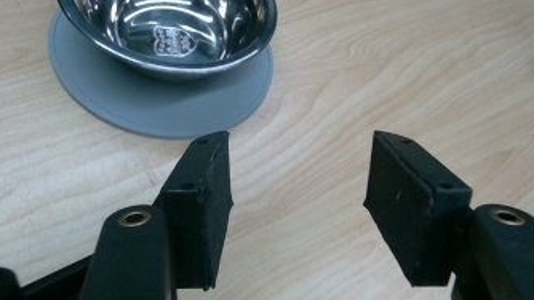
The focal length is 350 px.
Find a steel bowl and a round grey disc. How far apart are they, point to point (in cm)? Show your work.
Steel bowl: at (184, 27), depth ≈ 27.0 cm
Round grey disc: at (154, 107), depth ≈ 23.4 cm
Difference across the image ≈ 7.0 cm
Depth difference = 27.0 - 23.4 = 3.6 cm
Total distance = sqrt(difference across the image^2 + depth difference^2) = sqrt(7.0^2 + 3.6^2) = 7.9 cm
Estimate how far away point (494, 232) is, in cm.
6.9
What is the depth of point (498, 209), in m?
0.07
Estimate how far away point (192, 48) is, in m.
0.27
